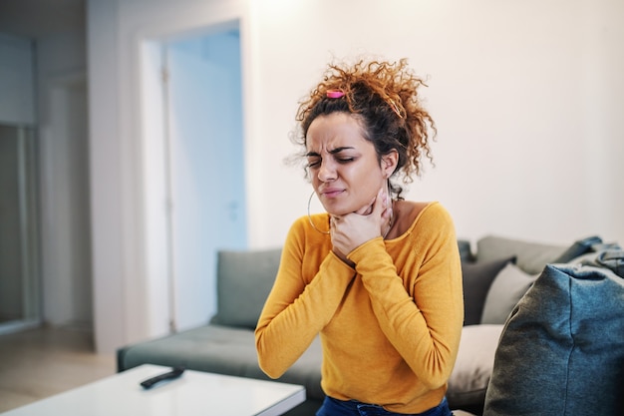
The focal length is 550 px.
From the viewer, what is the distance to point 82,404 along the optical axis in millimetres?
1644

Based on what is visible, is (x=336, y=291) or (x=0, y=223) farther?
(x=0, y=223)

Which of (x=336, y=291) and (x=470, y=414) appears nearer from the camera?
(x=336, y=291)

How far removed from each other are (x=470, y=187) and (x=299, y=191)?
104 centimetres

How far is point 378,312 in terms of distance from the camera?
1093 millimetres

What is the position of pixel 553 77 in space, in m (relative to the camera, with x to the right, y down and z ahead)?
(1.17, -0.63, 2.65)

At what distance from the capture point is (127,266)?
411cm

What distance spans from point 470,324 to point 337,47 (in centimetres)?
187

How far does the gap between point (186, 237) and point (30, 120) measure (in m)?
2.31

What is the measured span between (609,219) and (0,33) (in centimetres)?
518

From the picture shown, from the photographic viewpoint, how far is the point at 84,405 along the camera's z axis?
1.63 metres

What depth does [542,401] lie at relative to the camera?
1.01 m

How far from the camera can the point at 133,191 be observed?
13.4 feet

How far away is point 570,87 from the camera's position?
2617mm

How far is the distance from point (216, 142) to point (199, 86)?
47 centimetres

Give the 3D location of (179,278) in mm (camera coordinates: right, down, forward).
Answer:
(-1001, 537, 4168)

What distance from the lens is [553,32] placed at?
2652mm

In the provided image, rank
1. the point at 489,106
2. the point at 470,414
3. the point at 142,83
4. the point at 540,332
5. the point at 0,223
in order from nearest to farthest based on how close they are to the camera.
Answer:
the point at 540,332, the point at 470,414, the point at 489,106, the point at 142,83, the point at 0,223

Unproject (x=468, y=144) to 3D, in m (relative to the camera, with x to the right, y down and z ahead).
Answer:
(0.82, -0.33, 2.87)

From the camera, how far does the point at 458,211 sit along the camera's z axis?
9.55 feet

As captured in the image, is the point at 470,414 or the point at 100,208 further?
the point at 100,208

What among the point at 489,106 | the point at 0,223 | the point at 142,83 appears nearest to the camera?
the point at 489,106

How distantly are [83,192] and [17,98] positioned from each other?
41.7 inches
